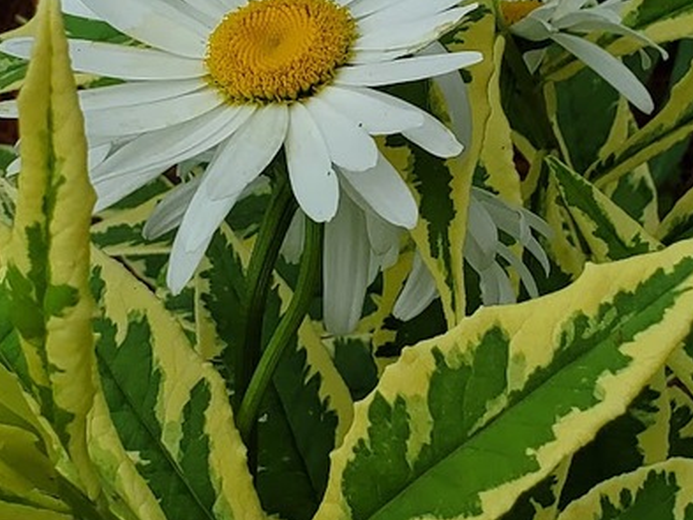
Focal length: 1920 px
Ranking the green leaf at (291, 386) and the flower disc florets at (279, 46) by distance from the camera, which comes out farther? That would be the green leaf.
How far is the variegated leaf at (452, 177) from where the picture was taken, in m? I'd say 0.310 m.
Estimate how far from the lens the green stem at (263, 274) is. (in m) The depth is 0.299 m.
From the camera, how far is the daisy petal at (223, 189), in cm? Somewhere near 28.7 cm.
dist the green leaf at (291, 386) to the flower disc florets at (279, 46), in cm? Around 8.0 cm.
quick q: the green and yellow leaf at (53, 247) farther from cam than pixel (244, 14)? no
